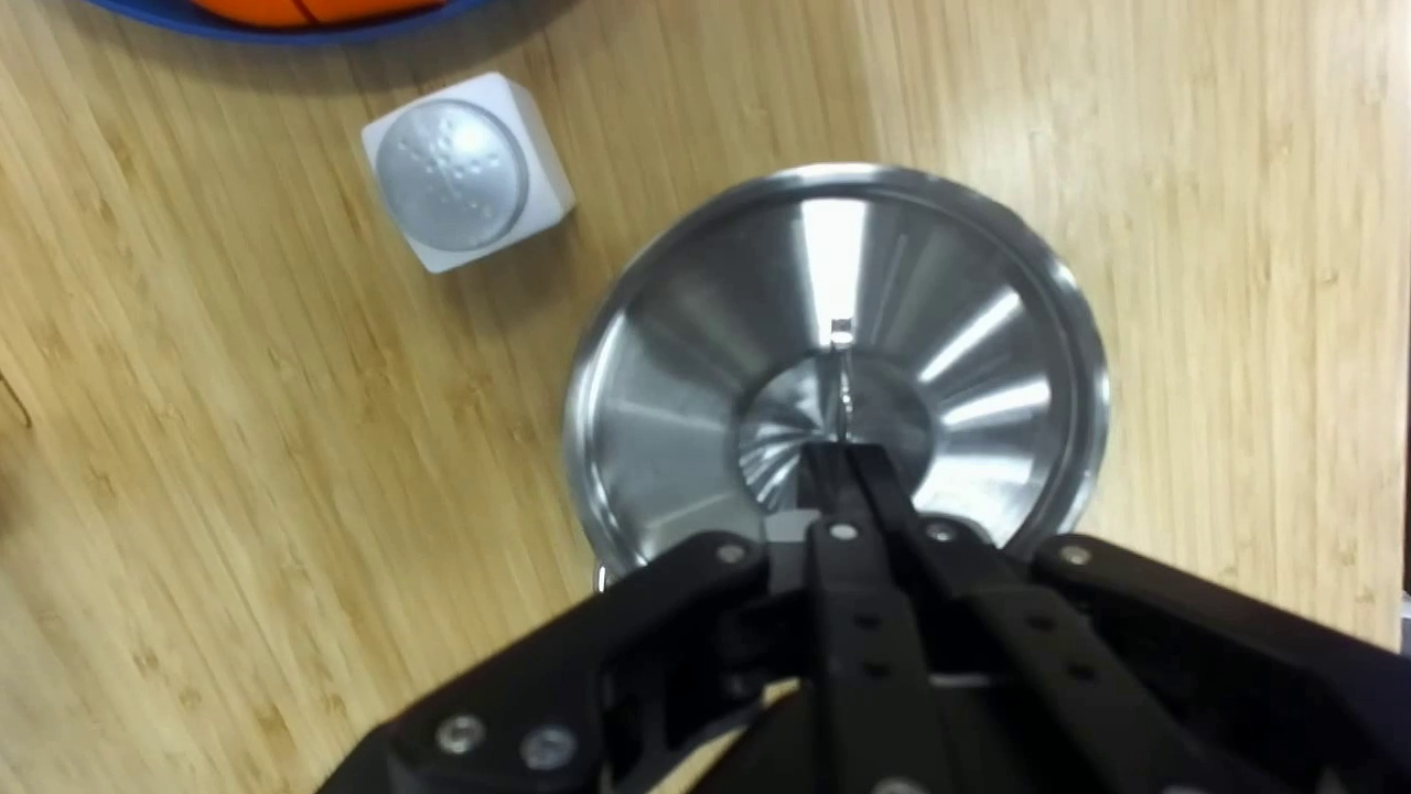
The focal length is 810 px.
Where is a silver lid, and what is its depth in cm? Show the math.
Pixel: (453, 172)
Endpoints: (384, 196), (522, 152)
Apparent size = √((522 − 384)² + (196 − 152)²) = 145 px
Actual size ≈ 3.0 cm
Distance = focal length × actual size / apparent size = 810 × 3.0 / 145 = 16.8 cm
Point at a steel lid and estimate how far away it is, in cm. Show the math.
Pixel: (864, 257)
Endpoints: (571, 376), (1102, 350)
Apparent size = √((1102 − 571)² + (376 − 350)²) = 532 px
Actual size ≈ 11.4 cm
Distance = focal length × actual size / apparent size = 810 × 11.4 / 532 = 17.4 cm
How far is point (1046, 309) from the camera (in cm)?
17.0
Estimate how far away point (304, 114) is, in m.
0.225
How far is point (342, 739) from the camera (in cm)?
29.7
